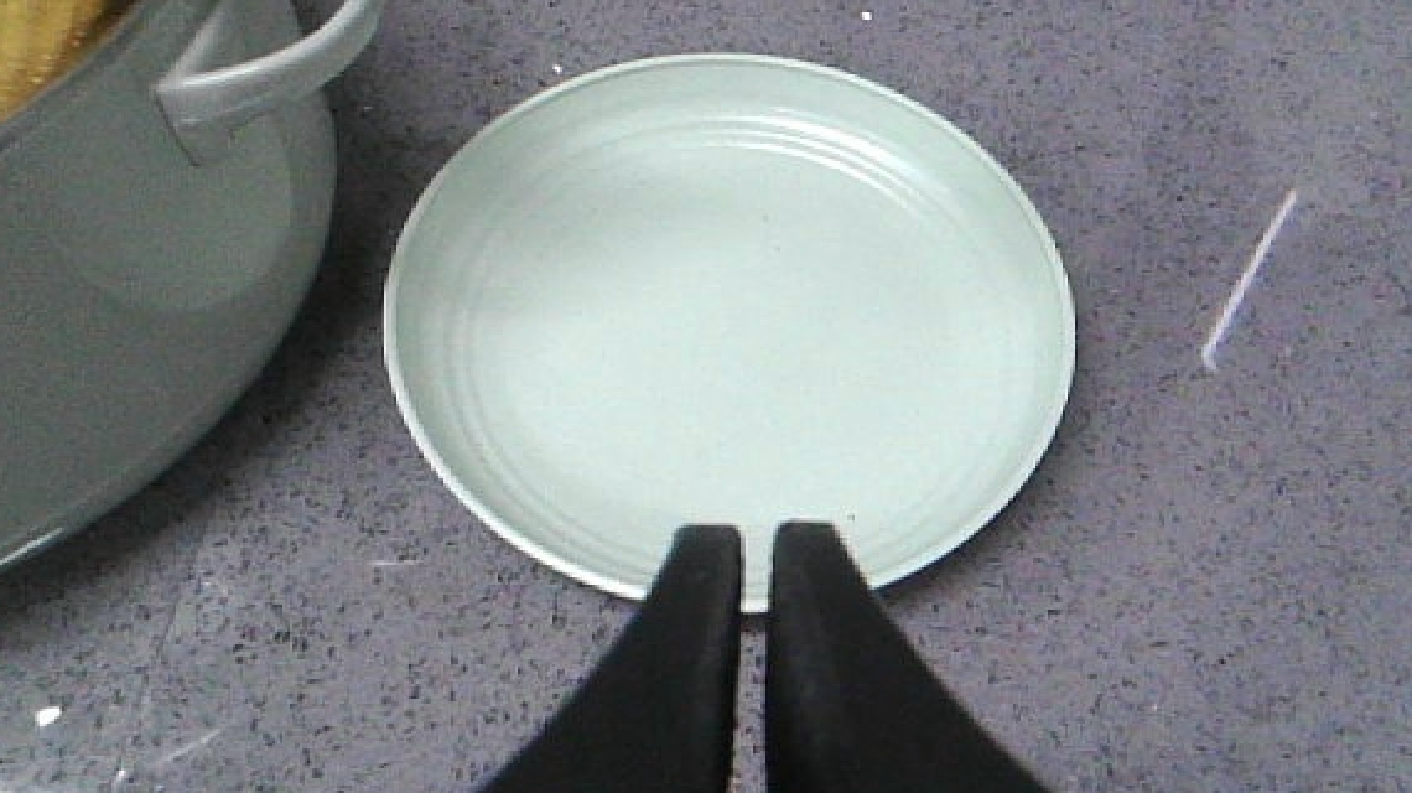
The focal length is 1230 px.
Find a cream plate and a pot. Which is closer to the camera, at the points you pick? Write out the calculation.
Cream plate: at (714, 286), depth: about 38.2 cm
Pot: at (152, 204), depth: about 27.2 cm
Depths: 27.2 < 38.2
Closer to the camera: pot
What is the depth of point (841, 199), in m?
0.401
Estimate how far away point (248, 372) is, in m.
0.327
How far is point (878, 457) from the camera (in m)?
0.345
